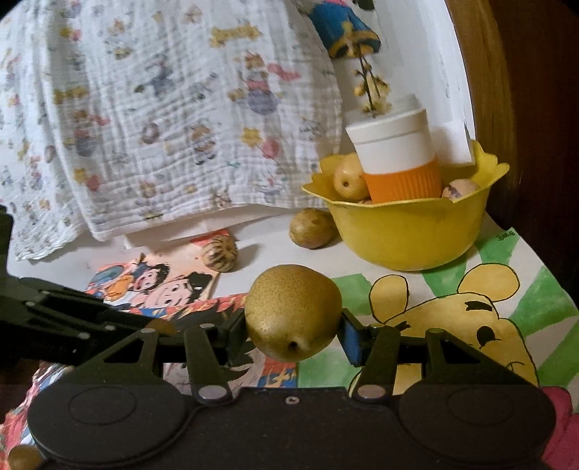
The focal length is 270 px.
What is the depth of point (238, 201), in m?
0.39
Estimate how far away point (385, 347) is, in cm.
8.1
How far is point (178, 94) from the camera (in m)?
0.31
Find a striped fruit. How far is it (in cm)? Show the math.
Position in the image: (220, 252)
Opposite edges: (203, 248), (237, 257)
Size in the image = √((237 − 203)² + (257 − 248)²) = 35 px
Physical size ≈ 4.9 cm
Distance = focal length × physical size ÷ size in the image = 270 × 4.9 ÷ 35 = 37.8 cm
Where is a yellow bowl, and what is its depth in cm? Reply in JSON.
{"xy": [419, 234], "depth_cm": 20.8}
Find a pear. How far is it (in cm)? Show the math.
Position in the image: (292, 304)
Opposite edges: (244, 313), (341, 313)
Size in the image = 341 − 244 = 97 px
Physical size ≈ 4.7 cm
Distance = focal length × physical size ÷ size in the image = 270 × 4.7 ÷ 97 = 13.1 cm
